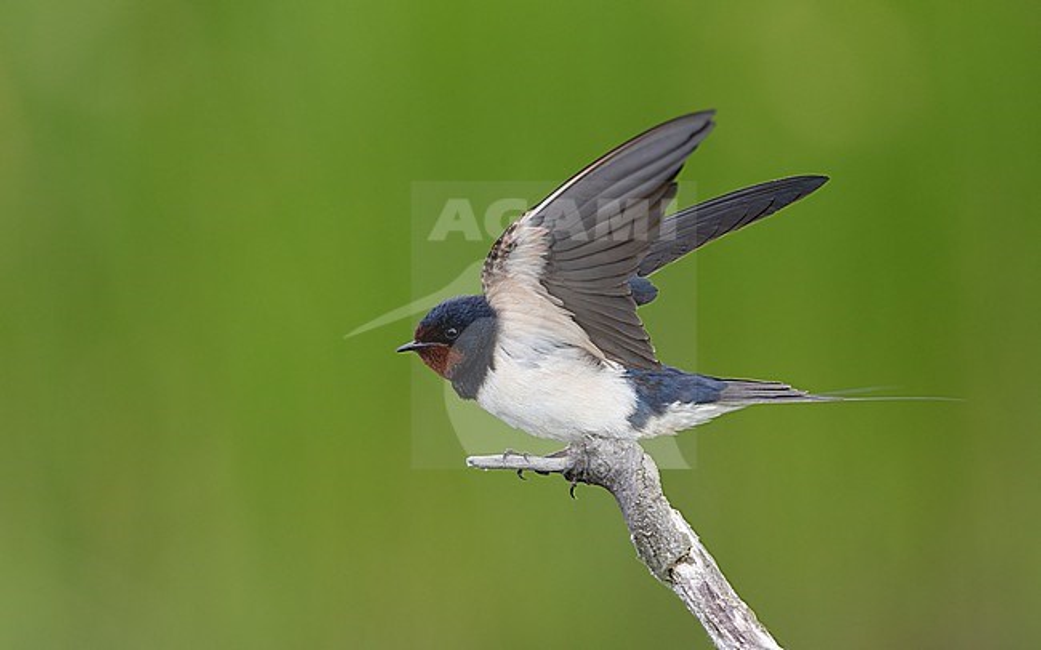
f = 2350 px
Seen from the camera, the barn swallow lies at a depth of 0.732 m.
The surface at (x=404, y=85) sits 0.969 m from the camera.
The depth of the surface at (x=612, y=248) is 0.714 m.
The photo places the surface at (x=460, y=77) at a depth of 0.968 m.
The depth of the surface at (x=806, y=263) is 0.974 m.
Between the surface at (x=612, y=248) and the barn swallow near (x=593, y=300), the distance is 0.024 m.
